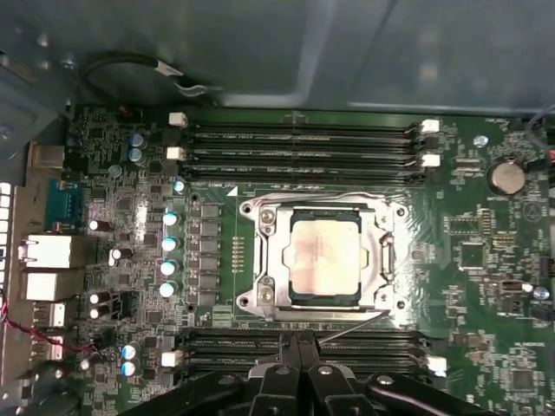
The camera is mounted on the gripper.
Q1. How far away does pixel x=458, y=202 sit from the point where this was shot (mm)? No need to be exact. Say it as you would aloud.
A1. two hundred thirteen millimetres

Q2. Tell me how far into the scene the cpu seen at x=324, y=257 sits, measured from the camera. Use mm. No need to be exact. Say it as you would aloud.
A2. two hundred millimetres

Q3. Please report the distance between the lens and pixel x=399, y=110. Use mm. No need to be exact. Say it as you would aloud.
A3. two hundred thirteen millimetres

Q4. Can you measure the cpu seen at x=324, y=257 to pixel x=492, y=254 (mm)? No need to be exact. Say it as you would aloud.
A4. one hundred six millimetres

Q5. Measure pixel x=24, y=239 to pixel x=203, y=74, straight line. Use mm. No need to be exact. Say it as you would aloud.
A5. one hundred twenty-six millimetres

